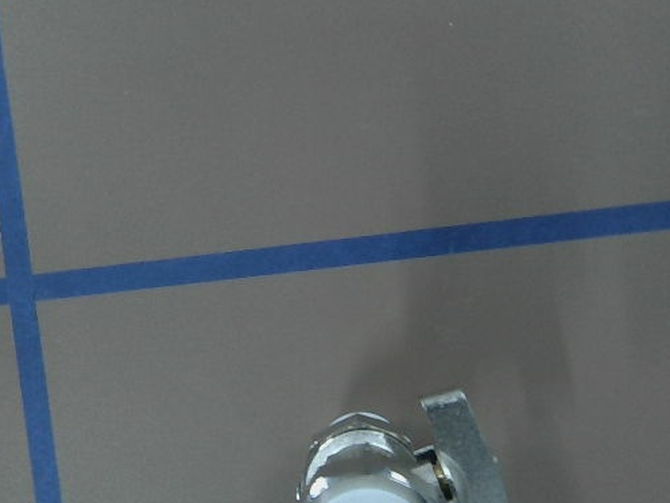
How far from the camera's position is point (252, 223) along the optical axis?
0.230 meters

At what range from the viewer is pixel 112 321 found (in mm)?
232

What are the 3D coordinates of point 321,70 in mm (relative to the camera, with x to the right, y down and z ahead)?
(-5, -65, 227)

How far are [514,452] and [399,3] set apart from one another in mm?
168

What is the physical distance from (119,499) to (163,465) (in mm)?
22

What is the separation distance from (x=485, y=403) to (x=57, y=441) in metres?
0.162

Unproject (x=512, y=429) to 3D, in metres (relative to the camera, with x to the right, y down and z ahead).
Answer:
(0.065, 0.065, 0.230)

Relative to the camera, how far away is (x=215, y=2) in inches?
8.94

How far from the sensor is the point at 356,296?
0.753ft

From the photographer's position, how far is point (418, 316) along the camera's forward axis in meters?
0.229

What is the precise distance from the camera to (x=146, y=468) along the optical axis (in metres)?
0.233

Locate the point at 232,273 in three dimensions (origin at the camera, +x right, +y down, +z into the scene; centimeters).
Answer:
(-3.8, 0.8, 23.0)

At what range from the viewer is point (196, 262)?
0.230 meters

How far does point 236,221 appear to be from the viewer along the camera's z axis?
0.230 m

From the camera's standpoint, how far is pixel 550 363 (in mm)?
229

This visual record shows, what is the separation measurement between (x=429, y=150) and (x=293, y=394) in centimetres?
10.2

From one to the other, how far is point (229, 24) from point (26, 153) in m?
0.089

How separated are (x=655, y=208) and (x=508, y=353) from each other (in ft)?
0.240
